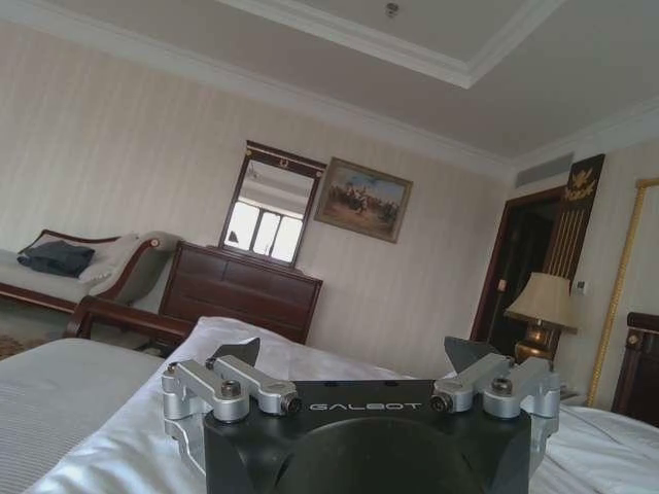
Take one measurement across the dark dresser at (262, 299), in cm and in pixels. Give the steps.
Physical size ~ 113.6 cm
Endpoints: (169, 276), (313, 312)
Size in the image = sqrt((313 - 169)**2 + (312 - 276)**2) = 148 px
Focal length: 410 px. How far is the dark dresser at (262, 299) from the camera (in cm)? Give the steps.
Distance from the camera = focal length * physical size / size in the image = 410 * 113.6 / 148 = 314.7 cm
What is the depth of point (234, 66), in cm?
354.8
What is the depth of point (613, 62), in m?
2.260
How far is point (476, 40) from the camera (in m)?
2.569
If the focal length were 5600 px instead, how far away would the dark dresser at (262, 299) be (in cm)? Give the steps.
Distance from the camera = focal length * physical size / size in the image = 5600 * 113.6 / 148 = 4298.4 cm
